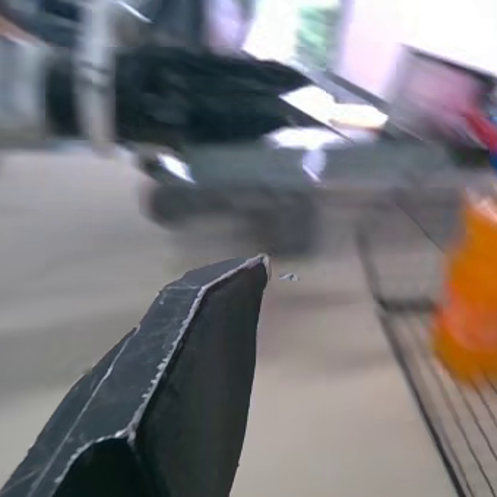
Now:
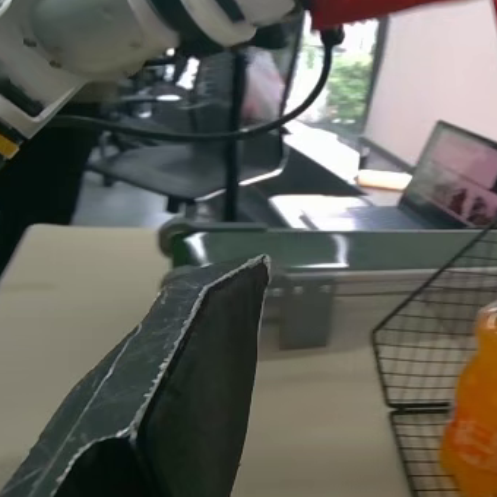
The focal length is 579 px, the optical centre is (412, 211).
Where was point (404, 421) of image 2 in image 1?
[393, 315]
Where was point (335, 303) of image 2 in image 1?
[322, 213]
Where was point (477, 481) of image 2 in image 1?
[467, 360]
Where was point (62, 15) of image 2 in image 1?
moved
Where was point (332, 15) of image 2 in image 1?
moved
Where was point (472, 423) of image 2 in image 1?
[461, 304]
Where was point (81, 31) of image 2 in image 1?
moved
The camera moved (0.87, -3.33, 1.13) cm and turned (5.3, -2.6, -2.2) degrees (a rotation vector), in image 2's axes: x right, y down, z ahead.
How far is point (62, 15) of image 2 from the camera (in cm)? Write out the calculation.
In image 1: it moved, so can't triangulate
Depth ≈ 26.7 cm
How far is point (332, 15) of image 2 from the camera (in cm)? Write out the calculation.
In image 1: it moved, so can't triangulate
Depth ≈ 26.5 cm
